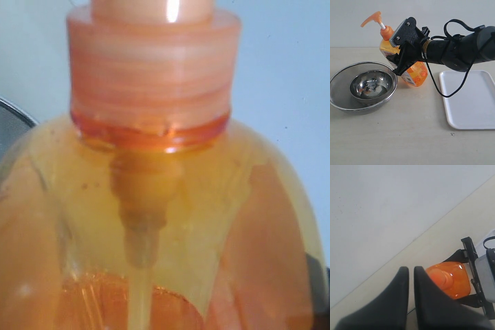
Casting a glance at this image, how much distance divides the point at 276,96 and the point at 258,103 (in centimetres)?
2.1

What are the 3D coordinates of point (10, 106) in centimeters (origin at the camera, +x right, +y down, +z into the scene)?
(-11.5, -4.3, 24.5)

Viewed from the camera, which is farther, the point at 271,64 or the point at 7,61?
the point at 7,61

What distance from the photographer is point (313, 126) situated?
1.129ft

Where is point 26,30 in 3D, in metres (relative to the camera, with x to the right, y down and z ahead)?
(-0.166, -0.161, 0.393)

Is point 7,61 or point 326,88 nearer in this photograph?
point 326,88

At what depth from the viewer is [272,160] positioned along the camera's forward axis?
37.2 centimetres

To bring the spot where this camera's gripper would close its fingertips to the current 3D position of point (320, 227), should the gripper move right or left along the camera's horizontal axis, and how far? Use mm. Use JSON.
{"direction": "right", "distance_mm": 164}

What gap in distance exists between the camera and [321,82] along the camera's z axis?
332mm

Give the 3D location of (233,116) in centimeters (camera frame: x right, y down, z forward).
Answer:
(8.1, -5.8, 40.2)

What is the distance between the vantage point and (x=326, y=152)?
34.1 centimetres

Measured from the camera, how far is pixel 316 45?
33.1cm

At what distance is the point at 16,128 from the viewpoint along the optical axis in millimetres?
245

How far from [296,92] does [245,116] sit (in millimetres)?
61

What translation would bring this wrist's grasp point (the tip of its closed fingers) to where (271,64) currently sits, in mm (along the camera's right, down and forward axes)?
(119, -132, 241)

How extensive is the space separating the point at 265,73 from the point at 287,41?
0.037 m

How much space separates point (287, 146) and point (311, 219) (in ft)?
0.253

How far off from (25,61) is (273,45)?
0.933 feet

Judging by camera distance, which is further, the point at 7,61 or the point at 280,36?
the point at 7,61

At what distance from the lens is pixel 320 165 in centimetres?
34.6

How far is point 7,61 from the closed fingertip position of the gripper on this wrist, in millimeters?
370

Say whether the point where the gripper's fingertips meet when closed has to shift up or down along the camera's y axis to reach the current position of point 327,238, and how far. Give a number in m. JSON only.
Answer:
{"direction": "down", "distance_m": 0.046}

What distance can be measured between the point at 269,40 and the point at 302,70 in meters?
0.049

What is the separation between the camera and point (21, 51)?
401 millimetres

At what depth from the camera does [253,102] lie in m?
0.383
